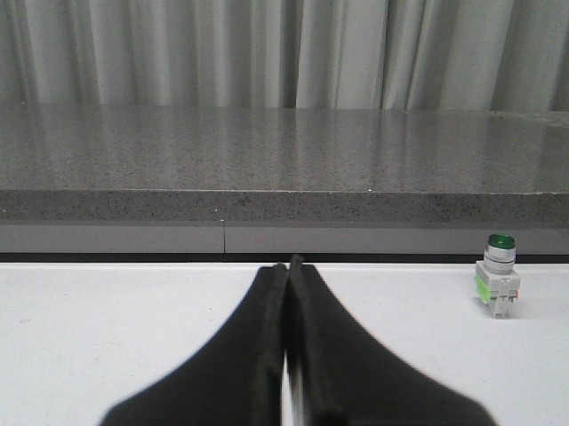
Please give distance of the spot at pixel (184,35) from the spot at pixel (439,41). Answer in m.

0.613m

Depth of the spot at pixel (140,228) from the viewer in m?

0.538m

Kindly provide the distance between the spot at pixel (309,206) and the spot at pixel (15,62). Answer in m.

0.949m

